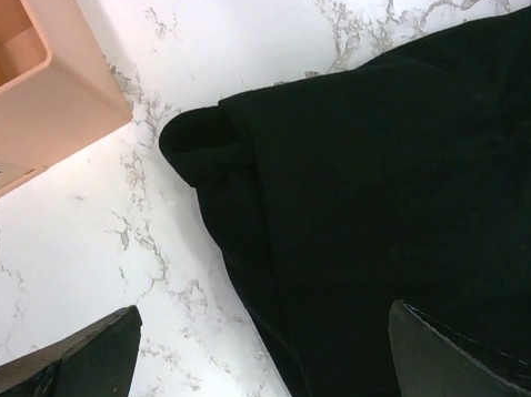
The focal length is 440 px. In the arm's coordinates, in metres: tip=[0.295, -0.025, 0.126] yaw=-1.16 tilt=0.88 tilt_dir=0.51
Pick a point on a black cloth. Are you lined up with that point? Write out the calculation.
Black cloth: at (437, 176)
Where the gripper would land if it went straight down: (284, 295)
Gap right in the picture ≈ 0.078 m
Gap up in the picture ≈ 0.060 m
Picture right, in the arm's axes = (cos(yaw), sin(yaw)) = (cos(-1.16), sin(-1.16)) = (0.399, -0.917)
Picture up, in the arm's axes = (-sin(yaw), cos(yaw)) = (0.917, 0.399)
Move = gap right · picture right + gap up · picture up = 0.078 · (0.399, -0.917) + 0.060 · (0.917, 0.399) = (0.086, -0.048) m
New position = tip + move = (0.295, -0.025) + (0.086, -0.048) = (0.381, -0.073) m
Distance to move = √(0.086² + (-0.048)²) = 0.098 m
Lined up (within 0.02 m)? 0.098 ≥ 0.02, so no
